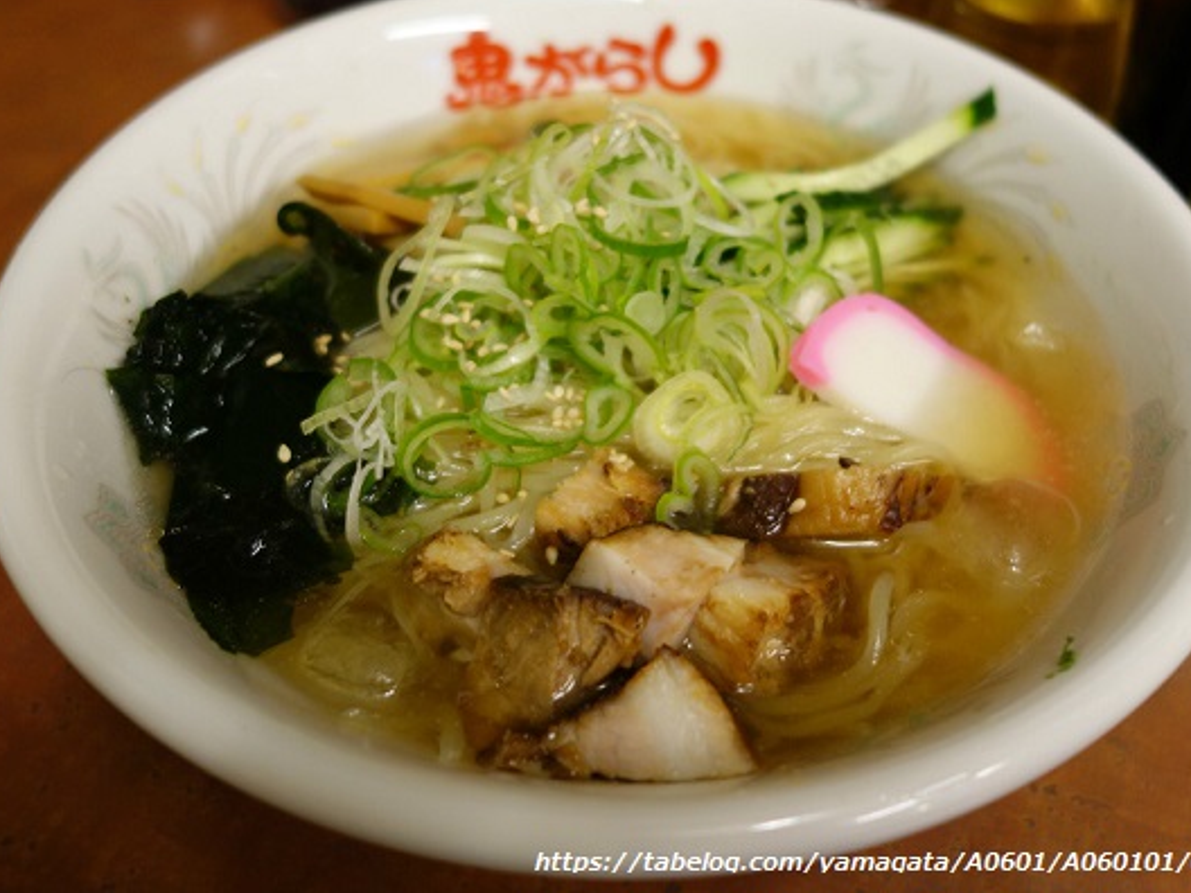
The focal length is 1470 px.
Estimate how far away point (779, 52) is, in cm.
31.7
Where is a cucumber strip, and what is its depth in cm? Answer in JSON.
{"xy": [874, 165], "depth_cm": 29.7}
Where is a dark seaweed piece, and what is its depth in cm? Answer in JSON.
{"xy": [244, 422], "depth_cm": 24.2}
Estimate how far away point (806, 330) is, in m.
0.26
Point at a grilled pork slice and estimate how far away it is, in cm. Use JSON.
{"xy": [833, 501], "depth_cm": 23.8}
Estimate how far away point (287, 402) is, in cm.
24.5
